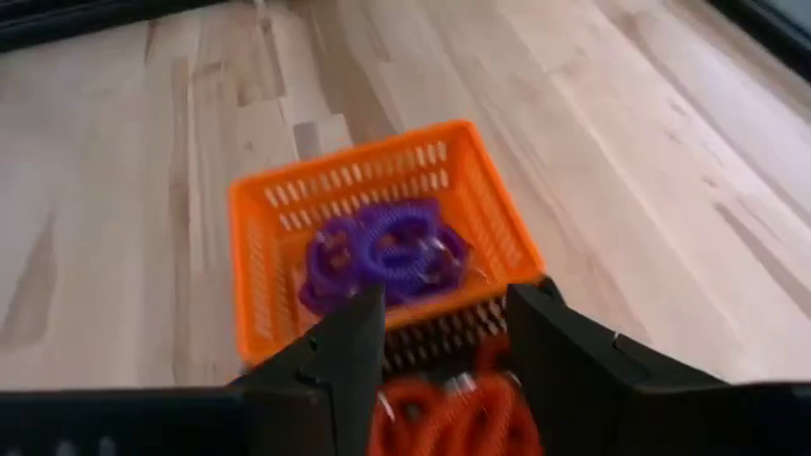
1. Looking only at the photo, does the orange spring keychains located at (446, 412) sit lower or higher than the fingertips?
lower
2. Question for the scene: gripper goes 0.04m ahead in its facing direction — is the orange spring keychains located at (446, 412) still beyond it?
yes
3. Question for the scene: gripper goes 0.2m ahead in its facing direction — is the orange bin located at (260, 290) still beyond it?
no
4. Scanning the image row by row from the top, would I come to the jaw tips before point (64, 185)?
no
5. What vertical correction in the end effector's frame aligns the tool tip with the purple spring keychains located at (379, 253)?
0.042m down
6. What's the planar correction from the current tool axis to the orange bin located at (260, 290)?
0.094m left, 0.058m down
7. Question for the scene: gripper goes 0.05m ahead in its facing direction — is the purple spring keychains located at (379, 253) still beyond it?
yes
